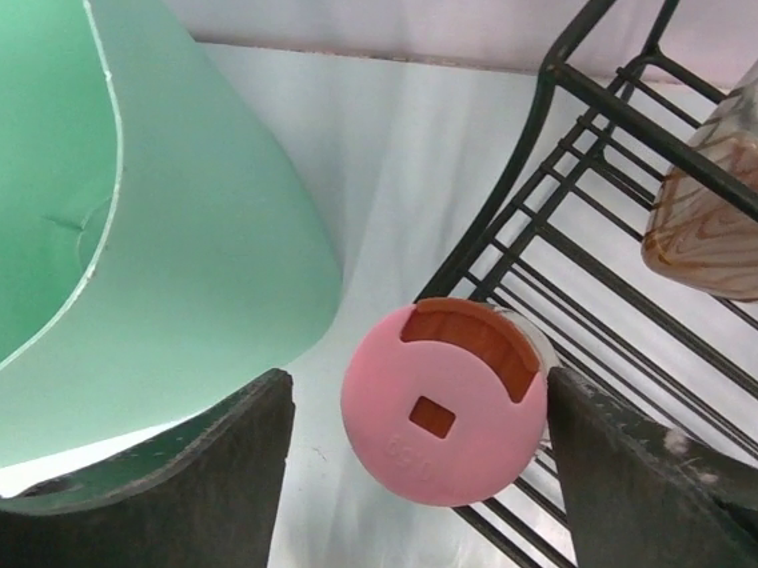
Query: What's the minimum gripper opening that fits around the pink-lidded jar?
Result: approx. 1.8 inches
